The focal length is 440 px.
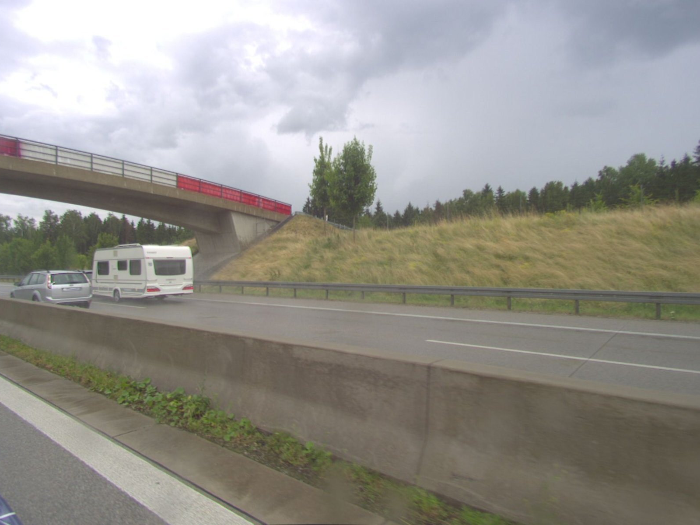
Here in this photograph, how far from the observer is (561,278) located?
1842 cm

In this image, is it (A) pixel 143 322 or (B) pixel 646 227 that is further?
(B) pixel 646 227

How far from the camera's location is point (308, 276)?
25.9 m

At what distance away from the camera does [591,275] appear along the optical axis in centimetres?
1791

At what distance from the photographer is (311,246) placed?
30.7m

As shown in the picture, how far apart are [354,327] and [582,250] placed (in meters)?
12.8

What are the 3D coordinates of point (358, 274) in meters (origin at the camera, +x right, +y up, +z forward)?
(0.44, -0.63, 24.49)

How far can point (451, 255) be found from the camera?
22.8 metres

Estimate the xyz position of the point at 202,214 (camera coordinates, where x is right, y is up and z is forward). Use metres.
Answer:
(-12.09, 3.86, 34.97)

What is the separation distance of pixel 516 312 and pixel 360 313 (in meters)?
5.01

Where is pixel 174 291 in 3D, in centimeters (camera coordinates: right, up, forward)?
(-657, -104, 1589)

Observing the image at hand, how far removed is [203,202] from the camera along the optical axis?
107 ft

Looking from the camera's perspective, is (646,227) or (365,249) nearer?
(646,227)

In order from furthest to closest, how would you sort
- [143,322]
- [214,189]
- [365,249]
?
[214,189] > [365,249] > [143,322]

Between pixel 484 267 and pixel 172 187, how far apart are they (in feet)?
72.6

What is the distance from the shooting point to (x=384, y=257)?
82.5ft

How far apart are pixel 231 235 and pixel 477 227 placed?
20.1m

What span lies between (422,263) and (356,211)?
6792mm

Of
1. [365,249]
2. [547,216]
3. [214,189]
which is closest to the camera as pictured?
[547,216]

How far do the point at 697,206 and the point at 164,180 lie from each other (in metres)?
29.9

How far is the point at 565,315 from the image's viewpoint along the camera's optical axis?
44.7 feet

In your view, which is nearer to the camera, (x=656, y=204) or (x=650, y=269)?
(x=650, y=269)

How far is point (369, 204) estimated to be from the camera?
28.3 metres
